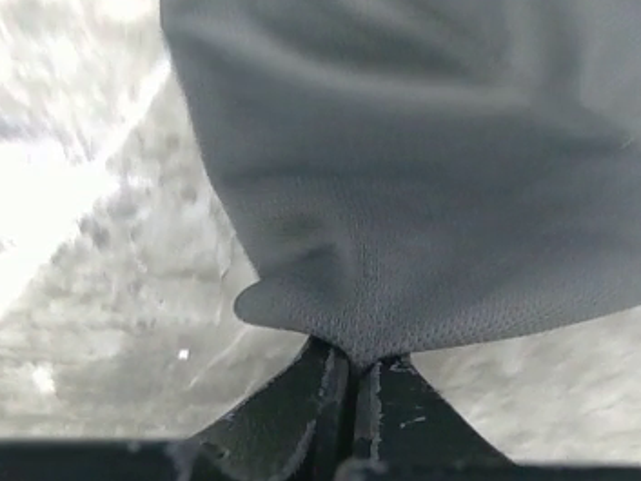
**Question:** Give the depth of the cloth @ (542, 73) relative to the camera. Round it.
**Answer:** Depth: 7 inches.

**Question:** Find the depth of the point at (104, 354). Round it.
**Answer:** Approximately 7 inches.

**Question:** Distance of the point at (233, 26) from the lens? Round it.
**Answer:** It's roughly 7 inches from the lens.

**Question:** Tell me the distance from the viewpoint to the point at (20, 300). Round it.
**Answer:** I'd say 7 inches.

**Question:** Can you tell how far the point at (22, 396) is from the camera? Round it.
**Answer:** Close to 7 inches.

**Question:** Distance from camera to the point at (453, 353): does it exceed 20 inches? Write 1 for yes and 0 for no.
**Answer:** 0

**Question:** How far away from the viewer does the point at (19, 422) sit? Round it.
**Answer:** Roughly 7 inches.

